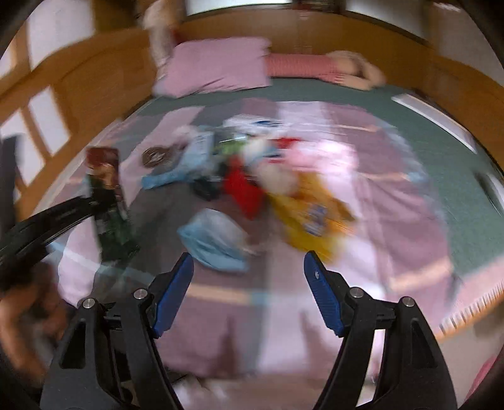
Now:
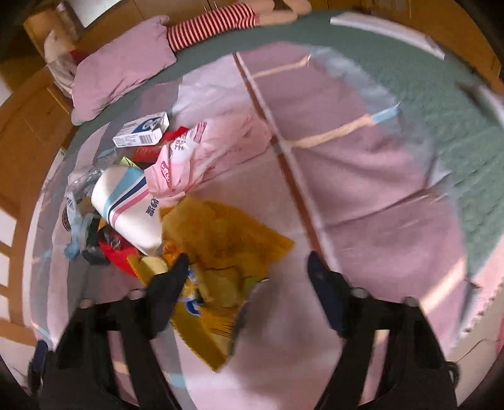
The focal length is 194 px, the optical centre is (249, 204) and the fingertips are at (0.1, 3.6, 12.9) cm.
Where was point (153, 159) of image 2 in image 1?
[281, 146]
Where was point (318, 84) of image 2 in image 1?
[380, 146]
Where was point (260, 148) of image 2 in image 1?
[349, 169]
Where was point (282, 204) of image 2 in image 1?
[358, 201]
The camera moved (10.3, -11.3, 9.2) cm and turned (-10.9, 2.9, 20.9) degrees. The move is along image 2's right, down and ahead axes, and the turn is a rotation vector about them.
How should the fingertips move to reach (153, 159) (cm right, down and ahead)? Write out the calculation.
In image 1: (281, 146)
Lens distortion: too large to triangulate
Depth ≈ 21.7 cm
Right of the camera ≈ -12.0 cm
Down from the camera ≈ -5.7 cm
From the fingertips = (right, down, depth) - fingertips = (-12.0, -5.7, 21.7) - (0.1, 3.6, 12.9) = (-12.1, -9.3, 8.8) cm
Between the fingers? no
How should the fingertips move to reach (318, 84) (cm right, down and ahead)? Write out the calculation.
In image 1: (380, 146)
Lens distortion: too large to triangulate
Depth ≈ 24.3 cm
Right of the camera ≈ 10.6 cm
Down from the camera ≈ -18.5 cm
From the fingertips = (right, down, depth) - fingertips = (10.6, -18.5, 24.3) - (0.1, 3.6, 12.9) = (10.5, -22.1, 11.4) cm
Between the fingers? no
